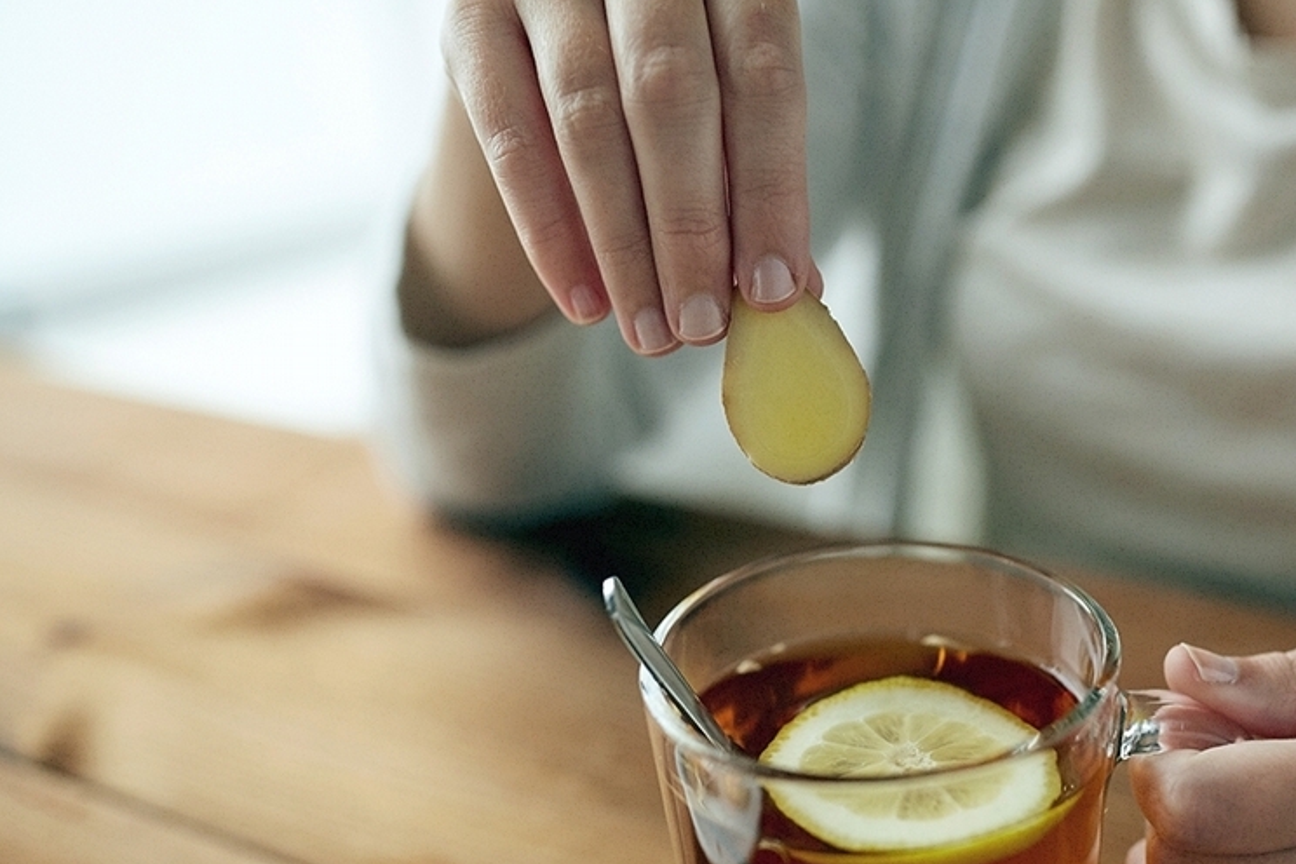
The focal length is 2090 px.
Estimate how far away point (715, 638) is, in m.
0.442
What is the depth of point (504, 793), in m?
0.531
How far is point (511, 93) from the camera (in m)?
0.452
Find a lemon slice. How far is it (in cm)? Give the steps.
Location: (911, 751)
Endpoints: (762, 755), (1056, 795)
Span in the image = sqrt((1056 - 762)^2 + (795 - 755)^2) = 297 px
True span ≈ 5.5 cm
Distance = focal length * true span / span in the image = 2090 * 5.5 / 297 = 38.7 cm
